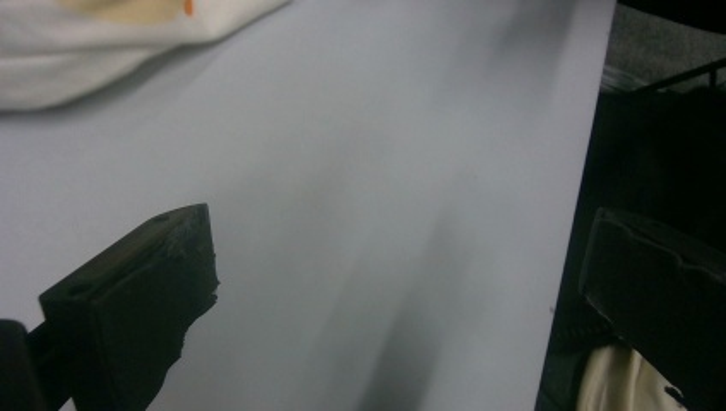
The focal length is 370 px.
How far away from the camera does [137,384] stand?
61 mm

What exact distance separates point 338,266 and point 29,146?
0.15 meters

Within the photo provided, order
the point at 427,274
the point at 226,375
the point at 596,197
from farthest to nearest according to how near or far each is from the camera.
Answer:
the point at 596,197 → the point at 427,274 → the point at 226,375

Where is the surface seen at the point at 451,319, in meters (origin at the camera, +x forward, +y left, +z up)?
(0.156, -0.037, -0.048)

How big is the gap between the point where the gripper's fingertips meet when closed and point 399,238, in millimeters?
57

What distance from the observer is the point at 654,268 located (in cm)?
6.7

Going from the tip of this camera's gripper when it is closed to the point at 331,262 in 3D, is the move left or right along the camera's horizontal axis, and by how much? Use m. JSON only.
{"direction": "left", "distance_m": 0.023}

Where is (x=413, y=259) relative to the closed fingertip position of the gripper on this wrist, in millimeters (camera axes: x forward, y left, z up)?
(53, -13, -16)

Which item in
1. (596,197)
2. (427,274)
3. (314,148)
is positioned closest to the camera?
(427,274)

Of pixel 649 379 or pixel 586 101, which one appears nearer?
pixel 649 379

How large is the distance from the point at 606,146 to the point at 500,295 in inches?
5.30

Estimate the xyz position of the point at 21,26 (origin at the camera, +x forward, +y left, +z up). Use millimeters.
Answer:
(147, 136, 71)

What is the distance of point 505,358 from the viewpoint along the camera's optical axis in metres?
0.15

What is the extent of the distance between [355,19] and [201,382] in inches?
8.29

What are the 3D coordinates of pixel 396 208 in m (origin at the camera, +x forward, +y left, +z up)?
(0.176, -0.016, -0.001)

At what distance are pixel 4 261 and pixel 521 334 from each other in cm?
21.2

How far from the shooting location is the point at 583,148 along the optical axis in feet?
0.67

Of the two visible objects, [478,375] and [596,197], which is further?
[596,197]

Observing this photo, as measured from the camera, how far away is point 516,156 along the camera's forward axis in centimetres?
19.7

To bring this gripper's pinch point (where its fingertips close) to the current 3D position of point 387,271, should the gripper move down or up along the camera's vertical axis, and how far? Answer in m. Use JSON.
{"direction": "down", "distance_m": 0.021}

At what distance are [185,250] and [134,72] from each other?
16.7 cm

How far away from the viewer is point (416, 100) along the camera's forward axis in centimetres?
20.7

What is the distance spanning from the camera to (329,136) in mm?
190

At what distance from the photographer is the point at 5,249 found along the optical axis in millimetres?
149

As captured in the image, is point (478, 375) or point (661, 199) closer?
point (478, 375)

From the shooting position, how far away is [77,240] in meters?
0.15

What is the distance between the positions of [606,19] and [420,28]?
5.42 inches
